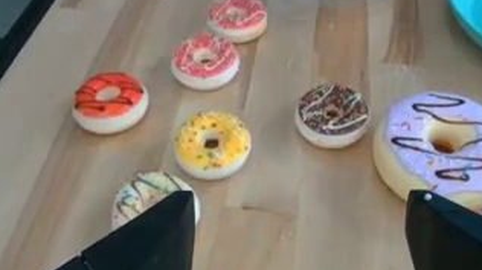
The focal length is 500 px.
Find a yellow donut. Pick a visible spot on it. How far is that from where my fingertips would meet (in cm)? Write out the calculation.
Where the fingertips would meet: at (312, 217), depth ≈ 10.9 cm
Yellow donut: at (214, 135), depth ≈ 31.4 cm
Forward = object depth - fingertip depth = 31.4 - 10.9 = 20.5 cm
Right of the fingertips ≈ -4.2 cm
Down from the fingertips ≈ -1.7 cm
Distance = √(forward² + right² + down²) = √(20.5² + (-4.2)² + (-1.7)²) = 21.0 cm
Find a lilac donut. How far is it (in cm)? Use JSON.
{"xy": [444, 151], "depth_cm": 30.8}
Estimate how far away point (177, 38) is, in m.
0.40
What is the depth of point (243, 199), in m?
0.30
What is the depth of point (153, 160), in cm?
32.0
